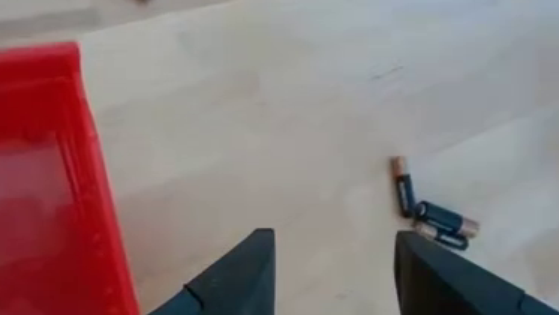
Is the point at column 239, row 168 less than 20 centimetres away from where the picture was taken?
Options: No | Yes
No
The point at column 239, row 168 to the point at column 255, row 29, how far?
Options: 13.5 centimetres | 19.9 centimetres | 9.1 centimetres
9.1 centimetres
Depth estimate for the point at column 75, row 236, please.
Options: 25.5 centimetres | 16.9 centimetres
25.5 centimetres
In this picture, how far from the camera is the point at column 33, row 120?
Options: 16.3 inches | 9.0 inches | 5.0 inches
9.0 inches
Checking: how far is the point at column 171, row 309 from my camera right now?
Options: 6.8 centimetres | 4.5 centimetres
6.8 centimetres
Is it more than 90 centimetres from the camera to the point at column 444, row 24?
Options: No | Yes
No
